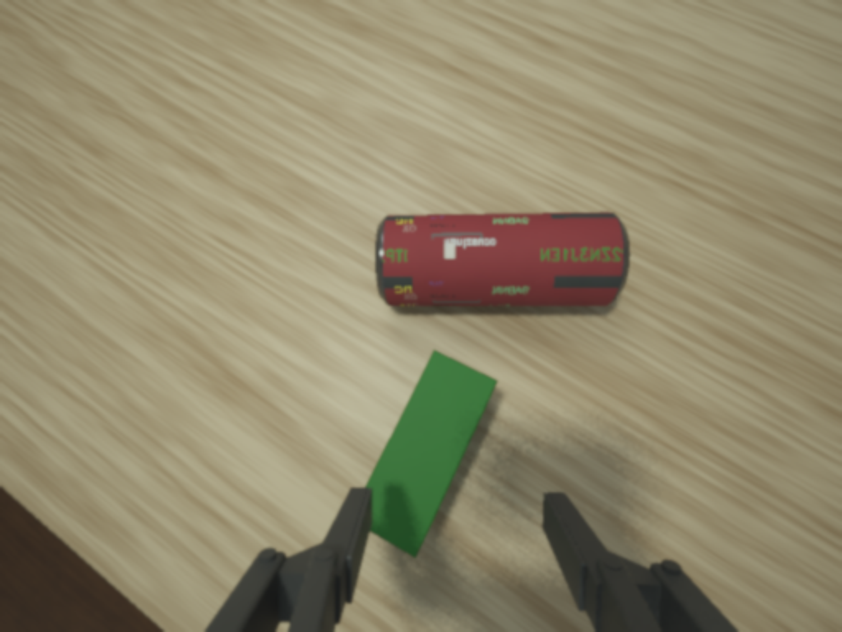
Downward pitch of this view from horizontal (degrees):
75°
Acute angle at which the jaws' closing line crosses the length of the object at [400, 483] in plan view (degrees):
64°
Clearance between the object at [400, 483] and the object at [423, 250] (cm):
3.0cm
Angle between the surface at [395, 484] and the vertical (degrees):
90°
